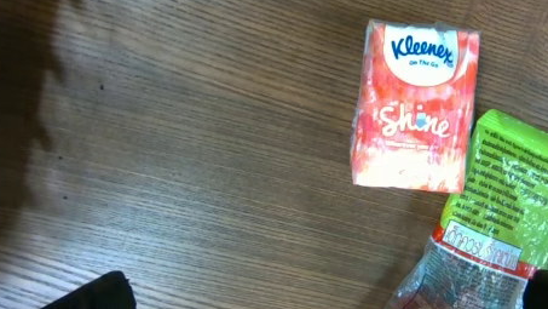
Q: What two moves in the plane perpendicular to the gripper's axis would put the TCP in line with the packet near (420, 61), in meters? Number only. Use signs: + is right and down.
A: (0.039, -0.033)
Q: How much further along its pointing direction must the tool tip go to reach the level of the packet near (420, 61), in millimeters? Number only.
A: 100
